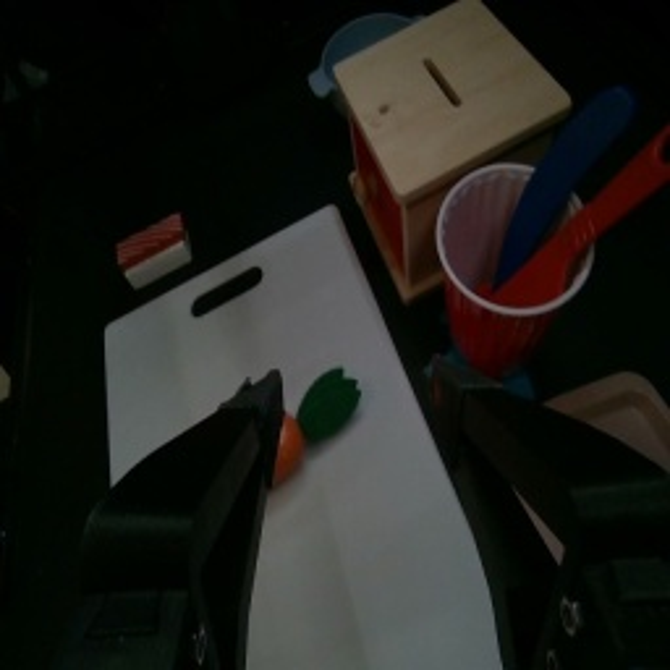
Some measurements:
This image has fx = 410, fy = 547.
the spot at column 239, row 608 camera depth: 10.0 cm
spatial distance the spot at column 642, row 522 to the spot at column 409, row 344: 31.7 cm
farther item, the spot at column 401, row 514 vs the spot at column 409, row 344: the spot at column 409, row 344
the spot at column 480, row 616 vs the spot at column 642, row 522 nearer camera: the spot at column 642, row 522
